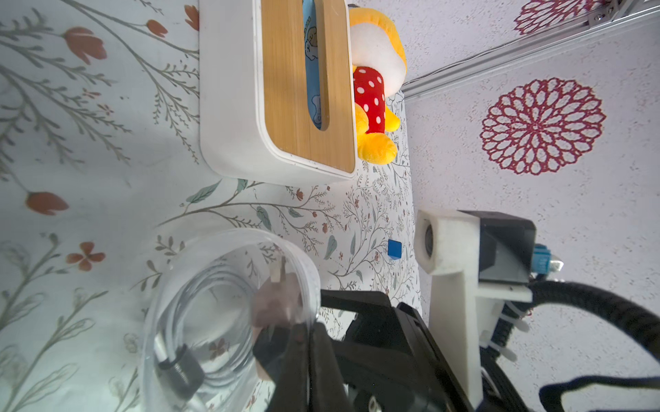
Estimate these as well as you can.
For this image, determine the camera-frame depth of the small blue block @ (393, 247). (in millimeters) ~408mm
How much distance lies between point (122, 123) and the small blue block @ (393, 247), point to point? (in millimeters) ~391mm
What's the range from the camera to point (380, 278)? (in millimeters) ~362mm
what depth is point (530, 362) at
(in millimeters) ~531mm
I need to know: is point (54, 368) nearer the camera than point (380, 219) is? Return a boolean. true
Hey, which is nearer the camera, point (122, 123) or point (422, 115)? point (122, 123)
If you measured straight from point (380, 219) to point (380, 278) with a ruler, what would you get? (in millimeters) ~89mm
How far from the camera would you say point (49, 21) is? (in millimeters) ~101mm
